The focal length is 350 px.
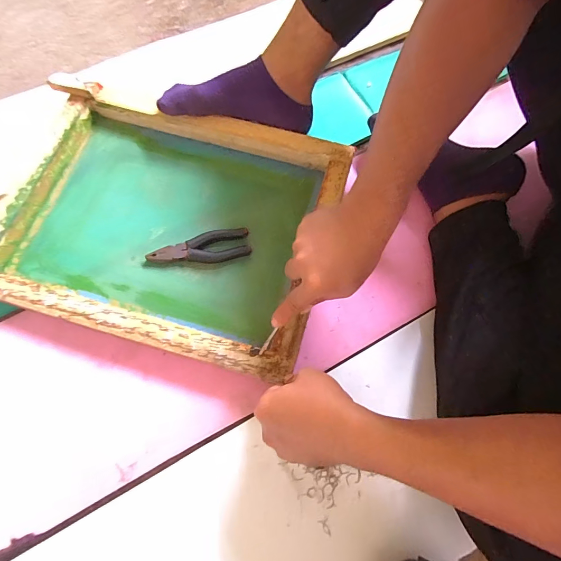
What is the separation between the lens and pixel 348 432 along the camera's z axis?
296mm

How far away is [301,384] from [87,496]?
28.5 cm

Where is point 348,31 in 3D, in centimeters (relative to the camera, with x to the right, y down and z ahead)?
(9.1, -33.4, 47.0)

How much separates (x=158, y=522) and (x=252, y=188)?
47.3cm

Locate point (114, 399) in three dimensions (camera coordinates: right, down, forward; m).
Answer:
(-0.210, 0.150, 0.443)

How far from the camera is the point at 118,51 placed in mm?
662

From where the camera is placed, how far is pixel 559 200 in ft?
1.370

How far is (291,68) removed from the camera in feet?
1.663

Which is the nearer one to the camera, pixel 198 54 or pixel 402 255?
pixel 402 255

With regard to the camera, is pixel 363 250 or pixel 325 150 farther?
pixel 325 150

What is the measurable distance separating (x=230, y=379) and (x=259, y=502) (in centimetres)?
14.5

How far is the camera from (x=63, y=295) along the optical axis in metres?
0.453

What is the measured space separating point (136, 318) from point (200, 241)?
0.458 ft

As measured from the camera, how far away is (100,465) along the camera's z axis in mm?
410

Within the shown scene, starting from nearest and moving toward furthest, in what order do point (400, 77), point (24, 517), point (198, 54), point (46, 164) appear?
point (400, 77), point (24, 517), point (46, 164), point (198, 54)

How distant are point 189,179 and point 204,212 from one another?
6.6 cm

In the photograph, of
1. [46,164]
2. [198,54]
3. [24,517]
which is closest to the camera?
[24,517]

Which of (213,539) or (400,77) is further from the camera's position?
(213,539)

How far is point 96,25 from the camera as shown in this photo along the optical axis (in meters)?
0.686

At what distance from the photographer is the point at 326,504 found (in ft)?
1.327

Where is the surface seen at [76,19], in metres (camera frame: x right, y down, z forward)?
(-0.402, -0.515, 0.693)

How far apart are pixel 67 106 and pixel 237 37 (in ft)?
1.181

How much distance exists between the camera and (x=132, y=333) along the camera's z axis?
440 mm
